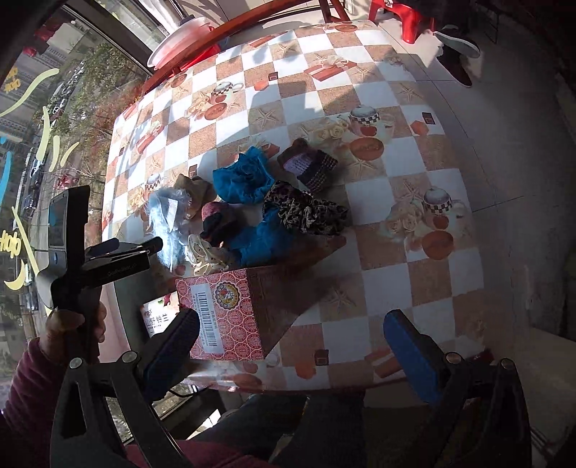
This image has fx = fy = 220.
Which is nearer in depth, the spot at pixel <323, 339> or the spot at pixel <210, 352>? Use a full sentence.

Between the spot at pixel <323, 339> and the spot at pixel <210, 352>, the one closer to the camera is the spot at pixel <210, 352>.

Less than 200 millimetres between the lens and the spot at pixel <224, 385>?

No.

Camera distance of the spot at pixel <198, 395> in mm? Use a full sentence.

The spot at pixel <198, 395> lies at roughly 695 millimetres from the camera.

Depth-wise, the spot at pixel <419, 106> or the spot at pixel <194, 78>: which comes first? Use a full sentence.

Looking at the spot at pixel <419, 106> and the spot at pixel <194, 78>, what sits nearer the lens is the spot at pixel <419, 106>.

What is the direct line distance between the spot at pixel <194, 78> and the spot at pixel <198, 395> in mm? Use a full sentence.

The direct distance between the spot at pixel <194, 78> and the spot at pixel <198, 395> works out to 1063 millimetres.

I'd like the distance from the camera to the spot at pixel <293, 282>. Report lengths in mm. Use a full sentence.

From the viewpoint of this photo, the spot at pixel <293, 282> is 307 millimetres away.

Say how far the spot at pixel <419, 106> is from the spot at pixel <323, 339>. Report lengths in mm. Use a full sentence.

The distance of the spot at pixel <419, 106> from the spot at pixel <323, 339> is about 412 millimetres.

